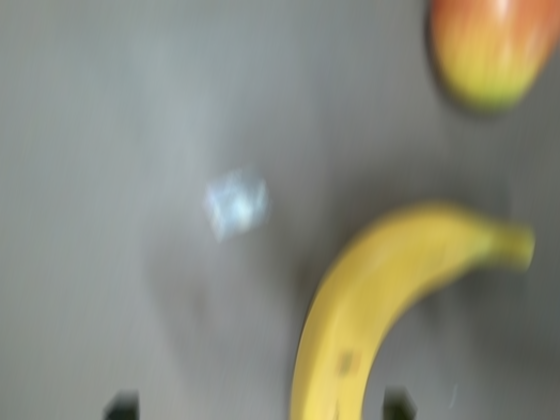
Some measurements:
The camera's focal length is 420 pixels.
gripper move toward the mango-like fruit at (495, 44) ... 9.6 cm to the right, 14.7 cm up, 2.0 cm forward
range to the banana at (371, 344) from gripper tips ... 6.1 cm
